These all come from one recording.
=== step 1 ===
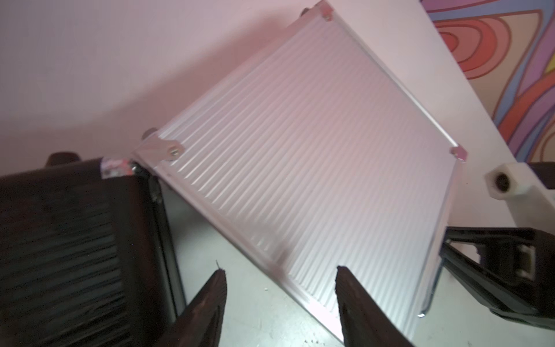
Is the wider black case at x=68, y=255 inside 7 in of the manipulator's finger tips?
yes
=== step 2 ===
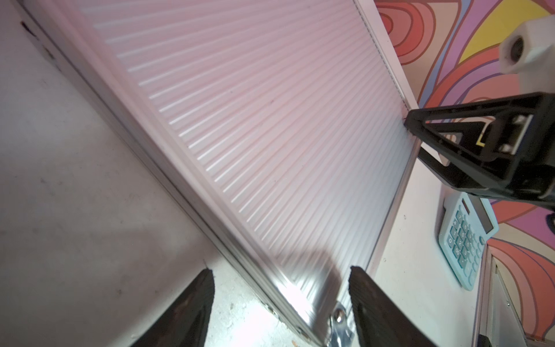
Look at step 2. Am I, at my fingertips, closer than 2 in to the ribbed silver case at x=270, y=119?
no
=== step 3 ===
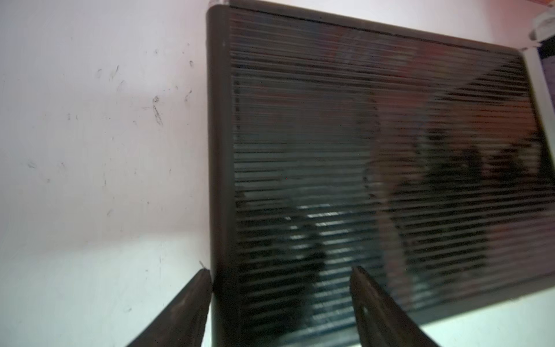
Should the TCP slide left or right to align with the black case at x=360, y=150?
right
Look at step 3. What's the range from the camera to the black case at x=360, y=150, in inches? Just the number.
4.9
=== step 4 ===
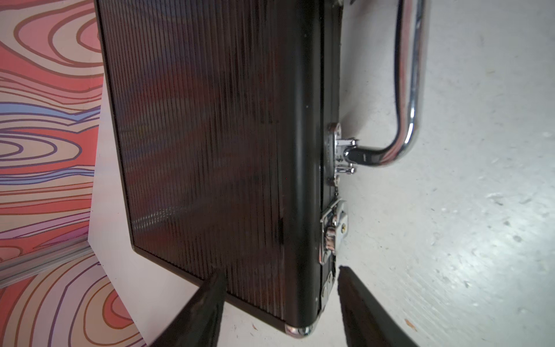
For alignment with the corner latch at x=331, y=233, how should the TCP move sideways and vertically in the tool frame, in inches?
right: 1.1, then up: 0.6
